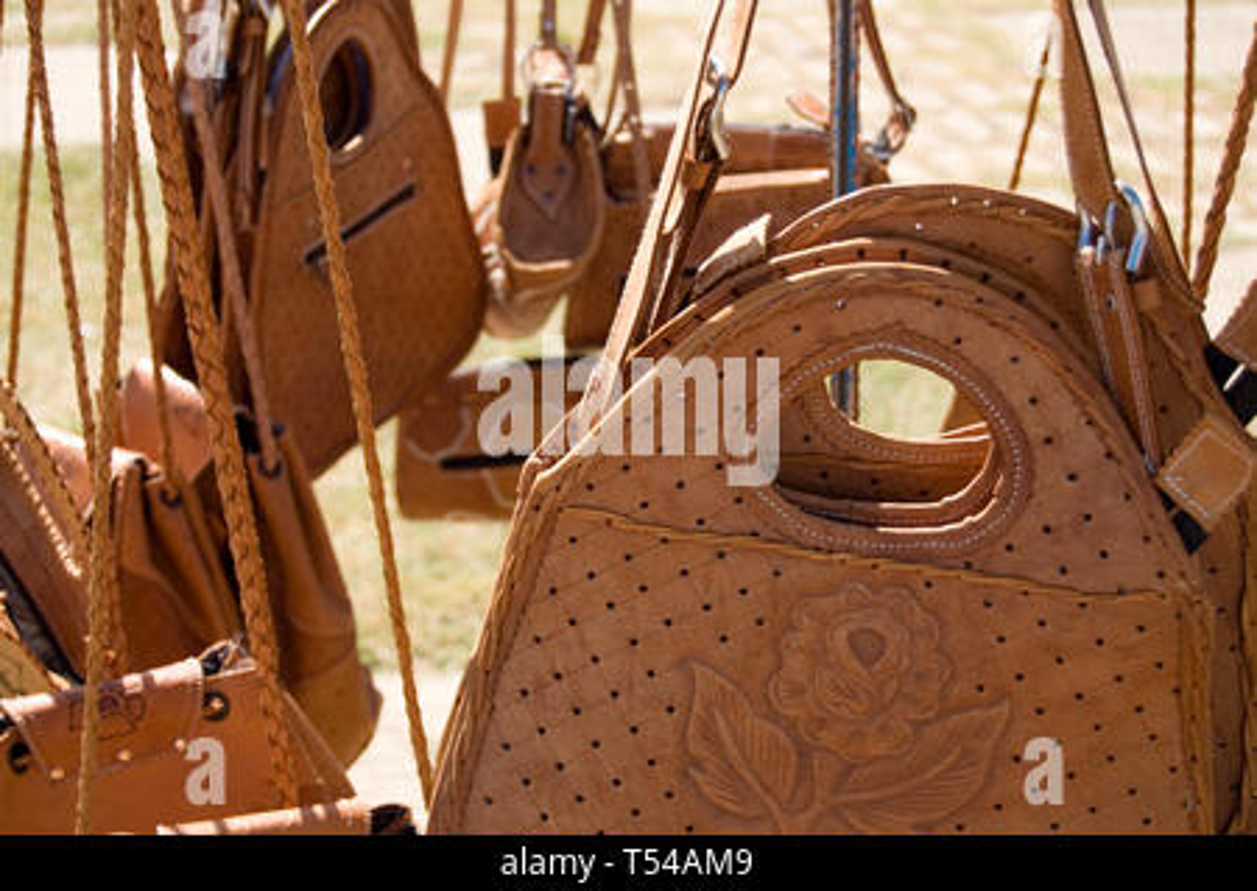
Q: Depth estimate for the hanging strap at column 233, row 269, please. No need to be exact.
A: 1.5 metres from the camera.
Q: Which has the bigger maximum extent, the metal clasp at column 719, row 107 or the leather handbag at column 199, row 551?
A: The leather handbag, by longest dimension.
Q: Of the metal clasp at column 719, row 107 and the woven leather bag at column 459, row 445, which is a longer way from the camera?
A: It would be the woven leather bag.
